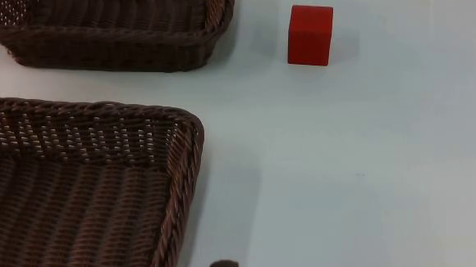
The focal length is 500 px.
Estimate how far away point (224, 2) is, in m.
0.573
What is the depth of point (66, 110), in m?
0.466
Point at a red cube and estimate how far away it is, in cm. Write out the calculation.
Pixel: (310, 33)
Endpoints: (308, 65), (311, 6)
Size in pixels = sqrt((311 - 308)^2 + (65 - 6)^2) = 59 px
Physical size ≈ 6.8 cm
Depth = focal length * physical size / size in pixels = 500 * 6.8 / 59 = 57.6 cm
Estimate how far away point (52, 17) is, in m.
0.645
